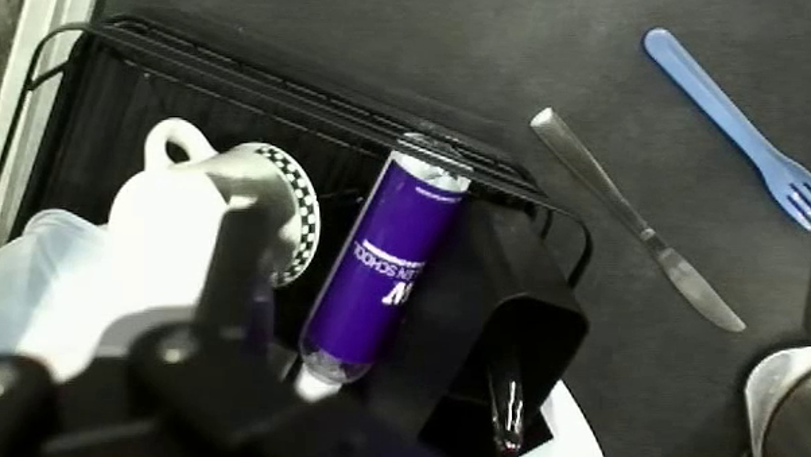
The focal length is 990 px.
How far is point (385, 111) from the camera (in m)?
0.614
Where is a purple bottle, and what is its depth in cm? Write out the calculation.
Location: (410, 209)
Edges: (337, 261), (406, 298)
Span in pixels = √((406 - 337)² + (298 - 261)²) = 78 px
Real span ≈ 4.5 cm
Distance from the camera = focal length · real span / span in pixels = 990 · 4.5 / 78 = 57.1 cm
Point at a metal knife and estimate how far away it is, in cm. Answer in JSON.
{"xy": [554, 131], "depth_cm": 62.8}
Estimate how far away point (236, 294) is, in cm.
12.8
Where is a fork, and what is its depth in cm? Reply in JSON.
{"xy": [787, 178], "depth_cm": 64.2}
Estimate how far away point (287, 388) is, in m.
0.101
